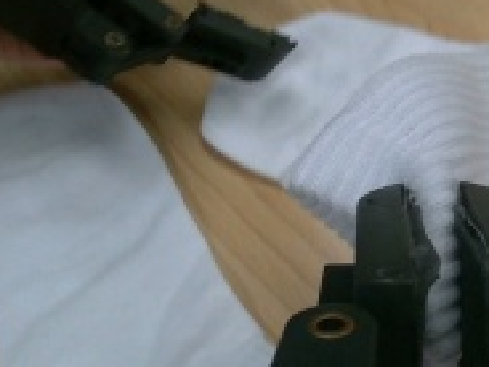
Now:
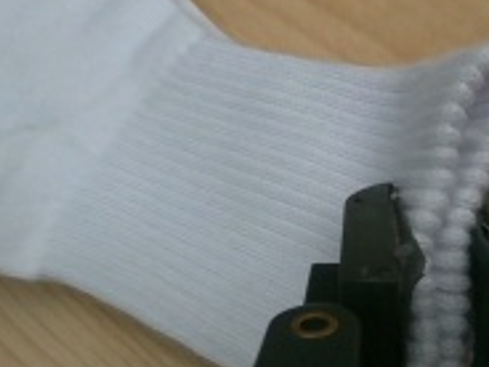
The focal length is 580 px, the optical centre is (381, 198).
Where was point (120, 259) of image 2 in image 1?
out of view
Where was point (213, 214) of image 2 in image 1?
out of view
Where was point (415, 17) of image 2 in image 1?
hidden
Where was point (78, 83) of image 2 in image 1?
[139, 334]
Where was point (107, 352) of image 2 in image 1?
out of view
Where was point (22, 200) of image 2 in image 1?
out of view
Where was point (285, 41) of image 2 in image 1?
hidden
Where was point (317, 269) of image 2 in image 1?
on the gripper
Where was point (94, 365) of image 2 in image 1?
out of view
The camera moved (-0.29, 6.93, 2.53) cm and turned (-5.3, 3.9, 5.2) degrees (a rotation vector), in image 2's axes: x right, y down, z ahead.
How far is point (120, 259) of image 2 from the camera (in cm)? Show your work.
Same point in image 1: out of view, so can't triangulate
Depth by eye ~ 13.0 cm
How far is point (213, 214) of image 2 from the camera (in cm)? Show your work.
Same point in image 1: out of view, so can't triangulate
Depth by eye ~ 13.3 cm
